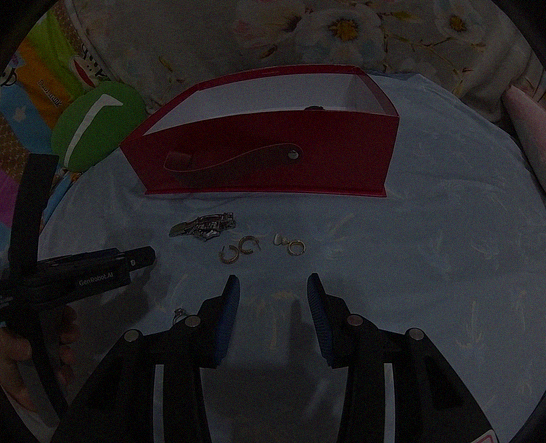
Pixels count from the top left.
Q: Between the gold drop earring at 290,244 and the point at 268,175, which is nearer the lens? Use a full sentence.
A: Between the gold drop earring at 290,244 and the point at 268,175, the nearer to the camera turns out to be the gold drop earring at 290,244.
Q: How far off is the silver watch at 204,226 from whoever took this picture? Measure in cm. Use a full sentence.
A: The silver watch at 204,226 lies at roughly 20.3 cm from the camera.
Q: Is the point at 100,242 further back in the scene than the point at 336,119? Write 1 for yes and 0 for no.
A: 1
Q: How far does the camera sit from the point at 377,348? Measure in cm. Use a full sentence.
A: The distance from the camera to the point at 377,348 is 5.5 cm.
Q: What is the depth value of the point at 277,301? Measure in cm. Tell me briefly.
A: The point at 277,301 sits 15.6 cm from the camera.
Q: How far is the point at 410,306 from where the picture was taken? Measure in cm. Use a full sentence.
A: The camera sees the point at 410,306 at a depth of 13.3 cm.
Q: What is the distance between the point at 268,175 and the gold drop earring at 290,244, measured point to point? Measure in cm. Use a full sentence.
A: The direct distance between the point at 268,175 and the gold drop earring at 290,244 works out to 8.1 cm.
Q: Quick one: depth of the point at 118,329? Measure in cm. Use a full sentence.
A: The image puts the point at 118,329 at a depth of 15.0 cm.
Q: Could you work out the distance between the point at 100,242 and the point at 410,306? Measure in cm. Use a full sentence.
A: As the crow flies, the point at 100,242 to the point at 410,306 is 37.4 cm.
